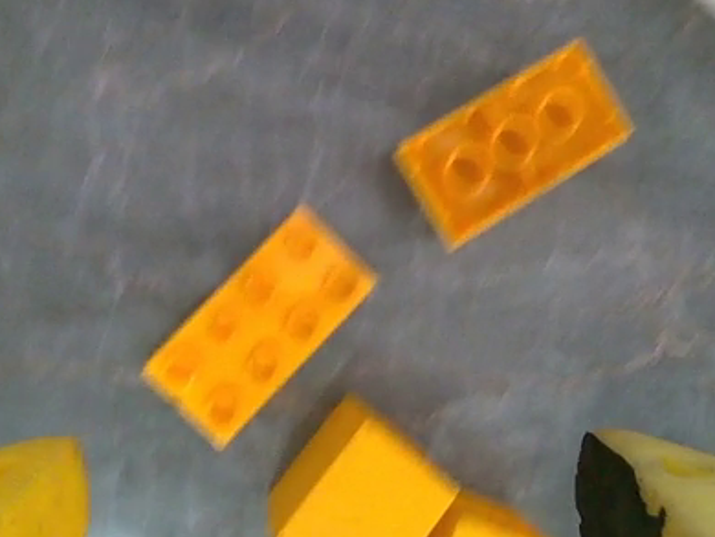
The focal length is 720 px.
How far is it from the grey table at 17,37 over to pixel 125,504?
around 139 millimetres
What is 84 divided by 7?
It's 12
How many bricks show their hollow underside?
Just one
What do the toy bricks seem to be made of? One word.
Plastic
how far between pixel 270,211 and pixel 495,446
around 100 millimetres
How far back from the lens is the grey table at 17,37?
around 198 millimetres
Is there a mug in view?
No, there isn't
